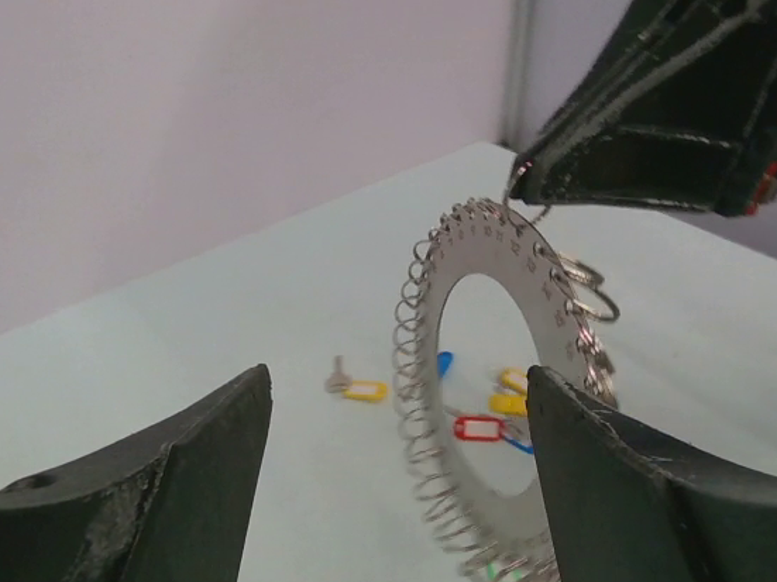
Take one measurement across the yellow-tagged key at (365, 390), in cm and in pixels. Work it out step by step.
Real size ≈ 4.0 cm
Endpoints: (347, 388), (387, 393)
Apparent size = √((387 − 347)² + (393 − 388)²) = 40 px
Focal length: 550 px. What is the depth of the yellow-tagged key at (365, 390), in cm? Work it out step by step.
Depth = focal length × real size / apparent size = 550 × 4.0 / 40 = 55.0 cm
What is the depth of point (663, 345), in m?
0.610
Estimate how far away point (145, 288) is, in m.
0.695
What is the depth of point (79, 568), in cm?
6.3
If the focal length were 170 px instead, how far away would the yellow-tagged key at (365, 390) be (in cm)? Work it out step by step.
Depth = focal length × real size / apparent size = 170 × 4.0 / 40 = 17.0 cm
